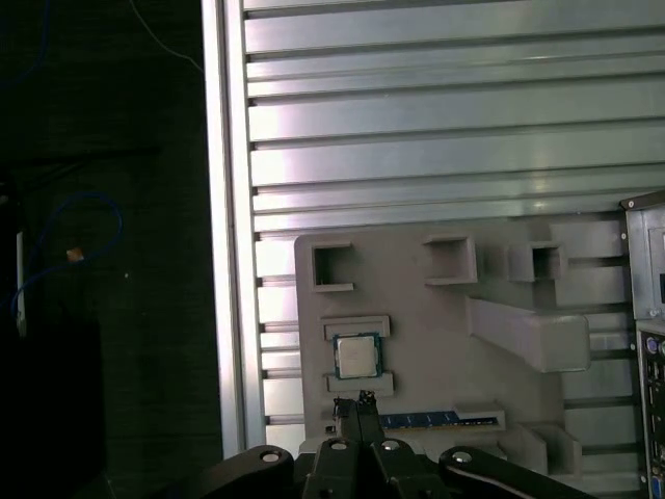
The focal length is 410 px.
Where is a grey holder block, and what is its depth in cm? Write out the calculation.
Pixel: (551, 342)
Edge pixels: (523, 360), (531, 310)
Size in pixels = sqrt((531 - 523)^2 + (360 - 310)^2) = 51 px
True size: about 2.8 cm
Distance = focal length * true size / size in pixels = 410 * 2.8 / 51 = 22.5 cm
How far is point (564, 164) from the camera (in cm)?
35.6
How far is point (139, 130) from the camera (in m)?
1.253
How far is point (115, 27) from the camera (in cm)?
127.0
